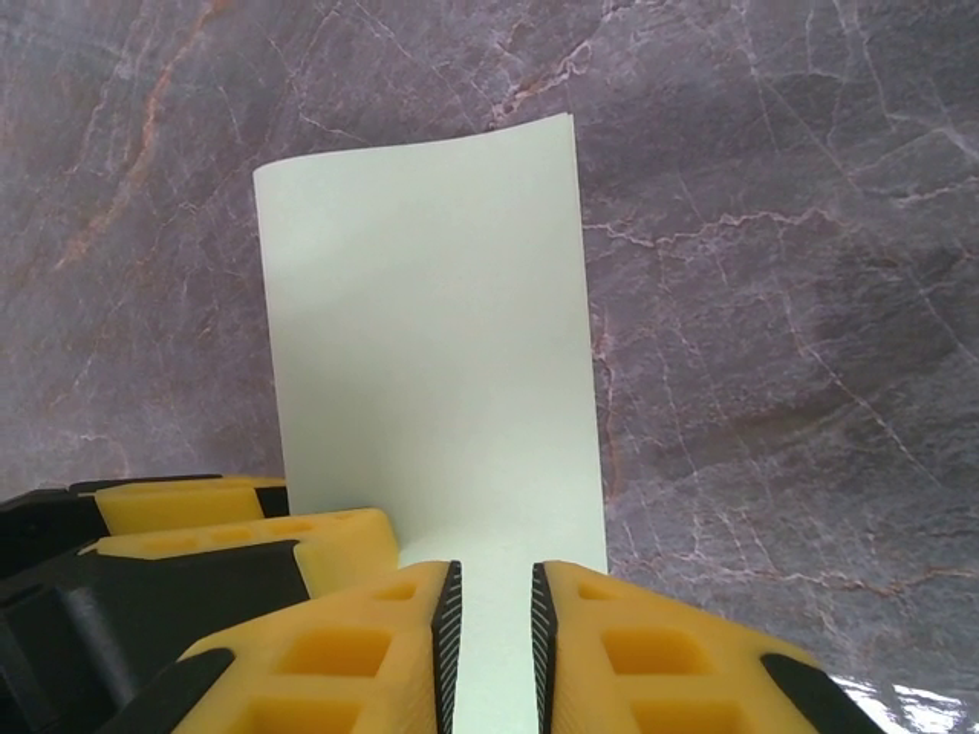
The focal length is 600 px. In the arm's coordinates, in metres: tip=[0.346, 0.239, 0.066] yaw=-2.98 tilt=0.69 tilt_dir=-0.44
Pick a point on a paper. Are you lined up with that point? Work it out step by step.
Paper: pixel (429, 337)
Going straight down, the gripper lands at: (620, 504)
Error right in the image ≈ -0.051 m
Error up in the image ≈ 0.036 m
Image right, in the arm's axes = (cos(yaw), sin(yaw)) = (cos(-2.98), sin(-2.98)) = (-0.987, -0.161)
Image up, in the arm's axes = (-sin(yaw), cos(yaw)) = (0.161, -0.987)
Move = error right × image right + error up × image up = -0.051 × (-0.987, -0.161) + 0.036 × (0.161, -0.987) = (0.056, -0.027) m
Target = tip + move = (0.346, 0.239) + (0.056, -0.027) = (0.402, 0.212) m
Length of the move = √(0.056² + (-0.027)²) = 0.062 m
Lined up (within 0.02 m)? 0.062 ≥ 0.02, so no
